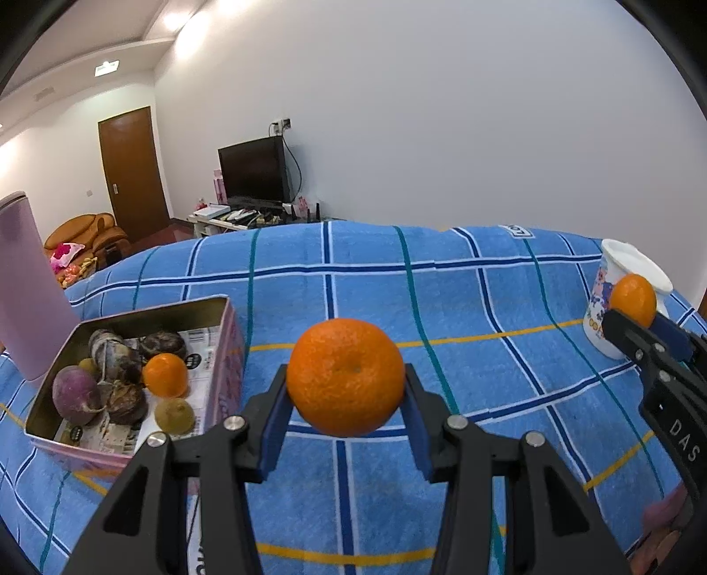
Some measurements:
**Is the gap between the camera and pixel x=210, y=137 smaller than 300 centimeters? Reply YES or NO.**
YES.

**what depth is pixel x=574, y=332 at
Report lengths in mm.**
212 millimeters.

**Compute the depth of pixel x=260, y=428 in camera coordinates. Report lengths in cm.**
7.3 centimeters.

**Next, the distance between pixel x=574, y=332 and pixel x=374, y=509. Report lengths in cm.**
26.2 centimeters.

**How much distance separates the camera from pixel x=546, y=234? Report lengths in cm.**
26.9 centimeters.

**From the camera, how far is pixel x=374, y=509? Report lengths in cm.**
11.3 centimeters.

